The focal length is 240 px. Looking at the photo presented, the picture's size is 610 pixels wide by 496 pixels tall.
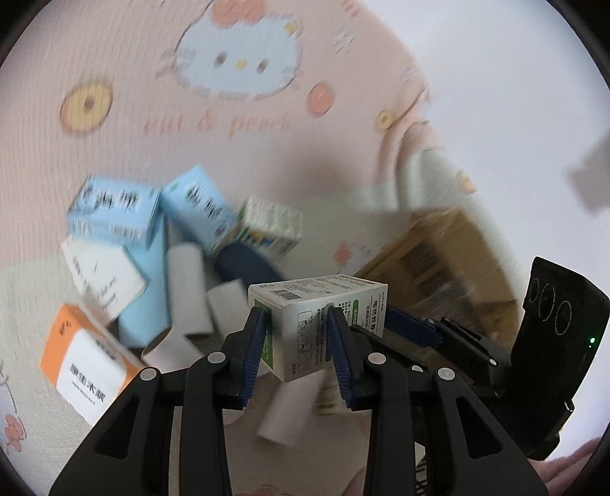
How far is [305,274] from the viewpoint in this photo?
350 millimetres

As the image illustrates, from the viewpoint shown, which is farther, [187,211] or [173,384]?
[187,211]

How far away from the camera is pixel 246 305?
229 mm

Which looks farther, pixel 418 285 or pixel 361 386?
pixel 418 285

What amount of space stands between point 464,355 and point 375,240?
15.32 inches

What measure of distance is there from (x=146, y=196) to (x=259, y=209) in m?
0.148

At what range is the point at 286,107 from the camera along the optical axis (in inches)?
11.68

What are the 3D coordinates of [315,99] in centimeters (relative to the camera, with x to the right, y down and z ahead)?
(2.0, -24.8, 31.9)

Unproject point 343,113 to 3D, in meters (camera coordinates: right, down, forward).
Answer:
(0.075, -0.259, 0.374)

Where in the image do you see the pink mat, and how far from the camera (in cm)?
(228, 76), 21.7 cm

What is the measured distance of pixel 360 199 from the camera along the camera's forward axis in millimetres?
501

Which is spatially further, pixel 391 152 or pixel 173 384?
pixel 391 152

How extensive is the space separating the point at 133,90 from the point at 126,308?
9.22 inches

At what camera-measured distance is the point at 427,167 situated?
43.3cm

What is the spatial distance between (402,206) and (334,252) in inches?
8.91

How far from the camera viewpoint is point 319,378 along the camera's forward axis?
0.778 ft

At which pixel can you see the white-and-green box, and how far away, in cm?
[320,324], 12.2 cm

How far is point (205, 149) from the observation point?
25.9 cm

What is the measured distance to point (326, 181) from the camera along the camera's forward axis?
0.432 meters
